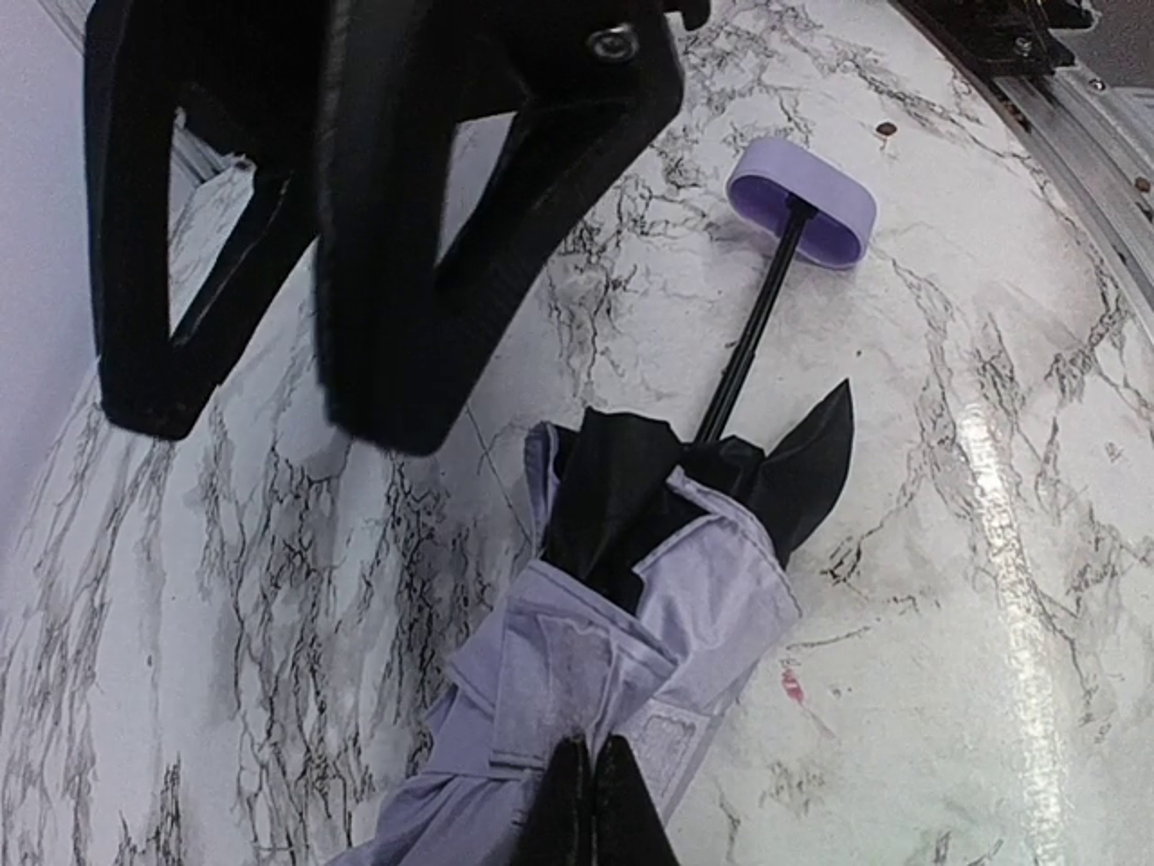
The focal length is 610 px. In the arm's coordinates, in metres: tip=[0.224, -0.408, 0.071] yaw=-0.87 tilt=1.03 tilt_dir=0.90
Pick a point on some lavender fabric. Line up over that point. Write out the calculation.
Lavender fabric: pixel (559, 666)
Spot straight below the gripper: (668, 770)
Offset right in the image ≈ -0.003 m
Offset up in the image ≈ 0.016 m
Image right, in the arm's axes = (cos(yaw), sin(yaw)) = (cos(-0.87), sin(-0.87)) = (0.645, -0.764)
Image up, in the arm's axes = (-sin(yaw), cos(yaw)) = (0.764, 0.645)
Move = offset right × image right + offset up × image up = -0.003 × (0.645, -0.764) + 0.016 × (0.764, 0.645) = (0.010, 0.013) m
Goal = tip + move = (0.224, -0.408) + (0.010, 0.013) = (0.234, -0.395) m
Distance to move = √(0.010² + 0.013²) = 0.016 m
Lined up already (within 0.02 m)? 0.016 < 0.02, so yes
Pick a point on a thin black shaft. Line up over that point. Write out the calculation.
Thin black shaft: pixel (803, 211)
Spot straight below the gripper: (668, 770)
Offset right in the image ≈ 0.066 m
Offset up in the image ≈ 0.160 m
Image right, in the arm's axes = (cos(yaw), sin(yaw)) = (cos(-0.87), sin(-0.87)) = (0.645, -0.764)
Image up, in the arm's axes = (-sin(yaw), cos(yaw)) = (0.764, 0.645)
Move = offset right × image right + offset up × image up = 0.066 × (0.645, -0.764) + 0.160 × (0.764, 0.645) = (0.165, 0.053) m
Goal = tip + move = (0.224, -0.408) + (0.165, 0.053) = (0.389, -0.355) m
Distance to move = √(0.165² + 0.053²) = 0.173 m
Lined up already (within 0.02 m)? 0.173 ≥ 0.02, so no
